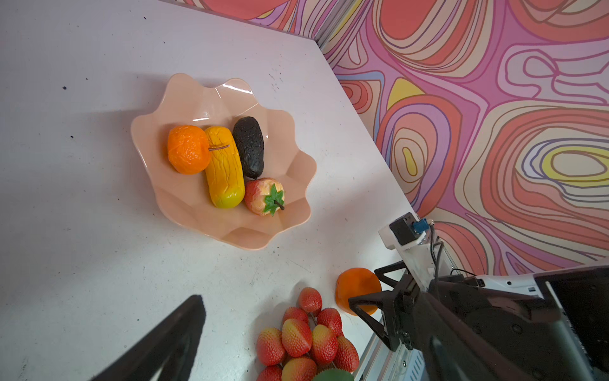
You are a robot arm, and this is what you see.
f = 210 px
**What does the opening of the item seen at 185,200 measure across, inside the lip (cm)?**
About 24.0 cm.

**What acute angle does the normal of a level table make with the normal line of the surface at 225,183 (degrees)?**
About 26°.

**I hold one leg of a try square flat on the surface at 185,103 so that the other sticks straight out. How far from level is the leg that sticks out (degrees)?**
About 43°.

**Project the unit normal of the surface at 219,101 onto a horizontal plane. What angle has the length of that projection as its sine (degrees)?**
About 46°.

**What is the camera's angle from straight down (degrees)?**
About 44°.

